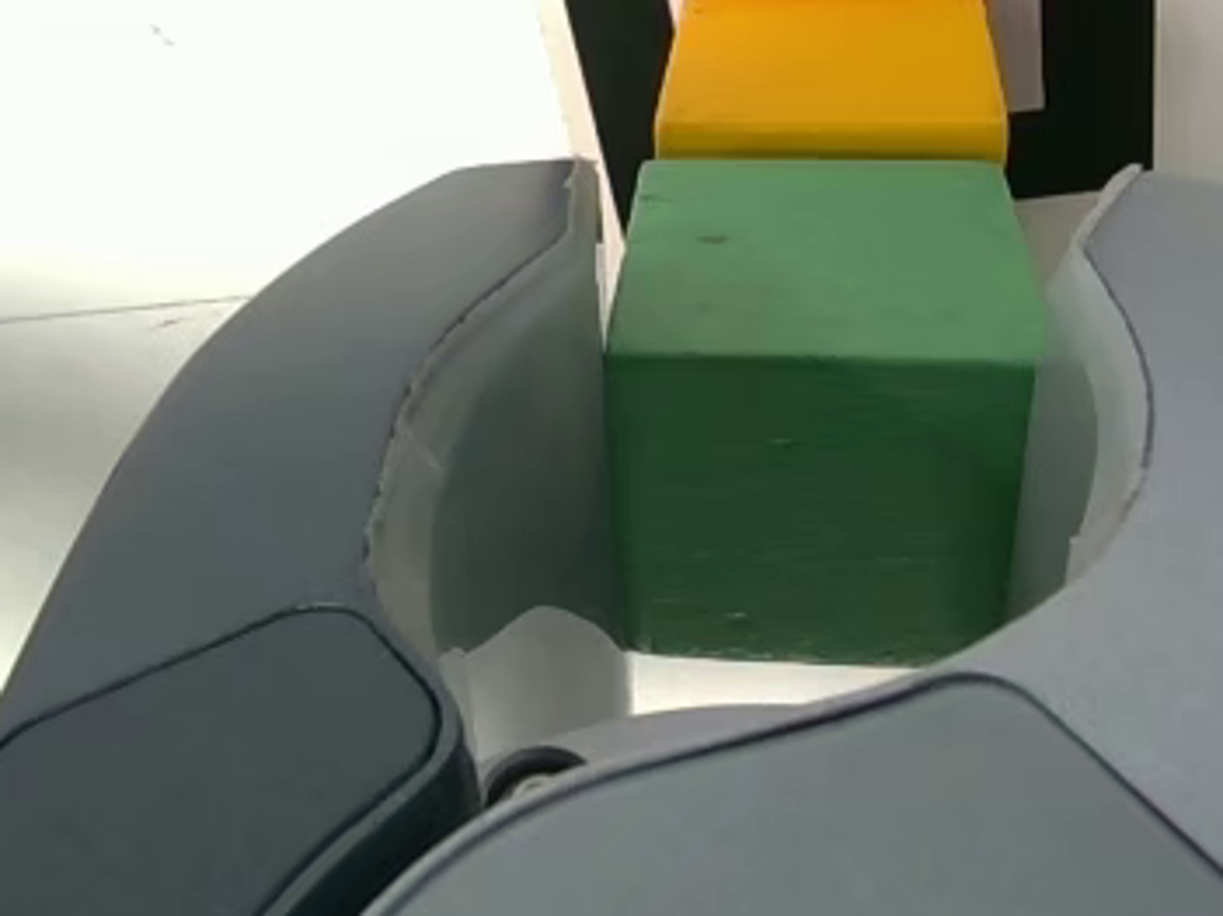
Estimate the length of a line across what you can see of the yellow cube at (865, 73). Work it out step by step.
Physical span ~ 3.8 cm
Endpoints: (668, 70), (999, 76)
Span in the image = sqrt((999 - 668)**2 + (76 - 70)**2) = 331 px
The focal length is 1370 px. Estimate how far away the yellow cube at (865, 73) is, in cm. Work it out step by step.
Distance from the camera = focal length * physical span / span in the image = 1370 * 3.8 / 331 = 15.7 cm
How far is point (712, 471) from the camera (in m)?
0.117
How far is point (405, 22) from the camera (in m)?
0.245
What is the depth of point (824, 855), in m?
0.057
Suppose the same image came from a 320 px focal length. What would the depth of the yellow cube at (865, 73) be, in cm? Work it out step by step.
Distance from the camera = focal length * physical span / span in the image = 320 * 3.8 / 331 = 3.7 cm
